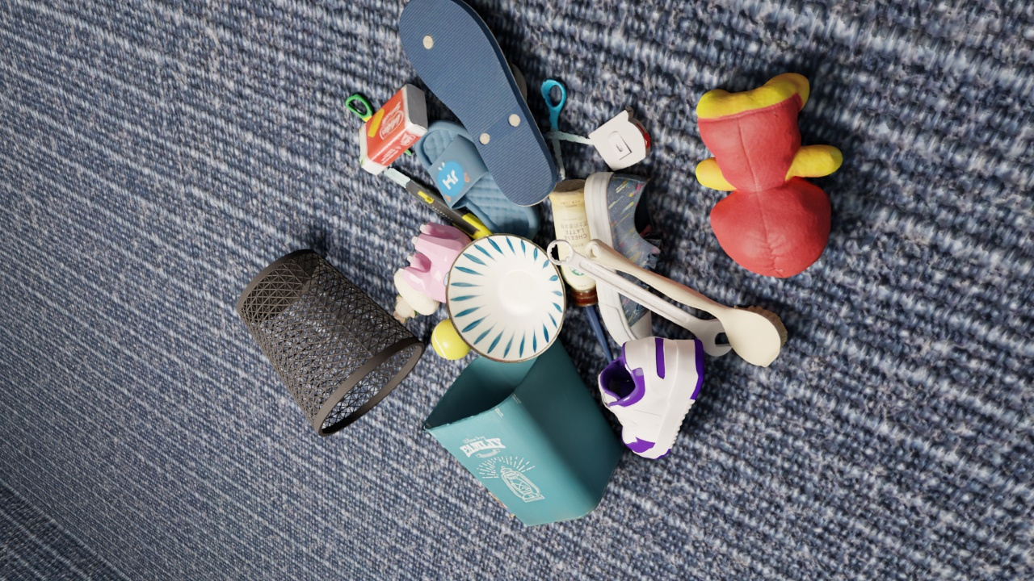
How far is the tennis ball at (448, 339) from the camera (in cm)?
115.1
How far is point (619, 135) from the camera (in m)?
0.868
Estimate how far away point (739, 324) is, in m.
0.839
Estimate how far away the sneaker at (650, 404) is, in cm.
96.1
